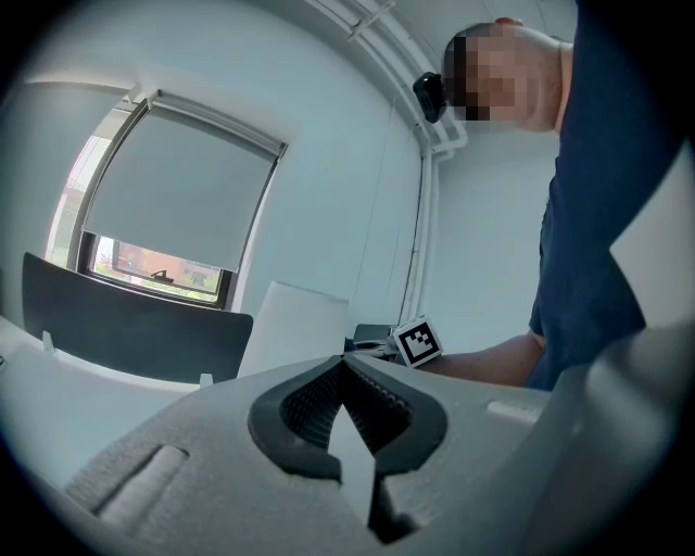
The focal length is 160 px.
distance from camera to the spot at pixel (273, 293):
18cm
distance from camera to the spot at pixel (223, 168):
50cm
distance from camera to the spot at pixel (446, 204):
134cm
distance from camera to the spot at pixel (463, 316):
110cm
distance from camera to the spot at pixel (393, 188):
102cm
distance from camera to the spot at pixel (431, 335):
23cm
